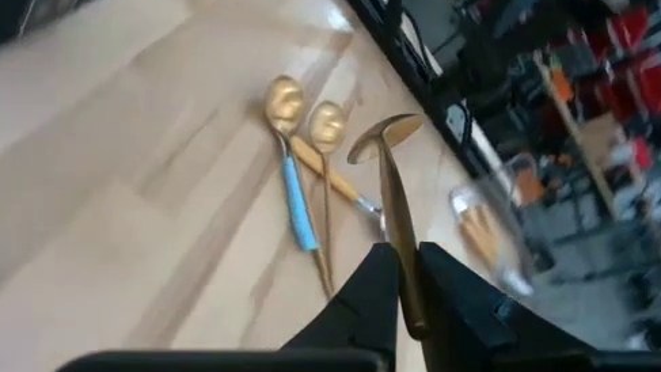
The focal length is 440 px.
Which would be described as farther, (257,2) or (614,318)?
(614,318)

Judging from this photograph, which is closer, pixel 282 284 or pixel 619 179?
pixel 282 284

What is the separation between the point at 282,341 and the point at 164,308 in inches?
3.91

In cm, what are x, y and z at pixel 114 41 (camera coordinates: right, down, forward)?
(-15.2, -10.2, 32.0)

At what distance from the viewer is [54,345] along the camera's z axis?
0.758ft

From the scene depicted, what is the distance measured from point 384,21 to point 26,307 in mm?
578

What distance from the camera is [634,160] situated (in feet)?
10.76

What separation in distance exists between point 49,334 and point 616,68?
3.95 m

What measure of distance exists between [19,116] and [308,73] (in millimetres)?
295

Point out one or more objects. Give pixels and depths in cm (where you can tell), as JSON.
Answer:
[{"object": "light-blue-handled spoon", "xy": [293, 182], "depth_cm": 40.0}, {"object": "gold spoon", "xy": [391, 231]}]

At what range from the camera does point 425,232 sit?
1.885ft

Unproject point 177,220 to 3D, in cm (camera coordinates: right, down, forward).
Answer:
(-10.4, 2.4, 30.8)

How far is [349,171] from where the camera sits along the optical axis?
0.49m

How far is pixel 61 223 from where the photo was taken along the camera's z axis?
25.4 centimetres

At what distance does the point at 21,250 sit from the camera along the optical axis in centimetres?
23.5

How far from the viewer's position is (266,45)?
455 mm

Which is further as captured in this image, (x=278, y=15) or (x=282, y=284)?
(x=278, y=15)

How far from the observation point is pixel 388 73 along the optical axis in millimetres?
665
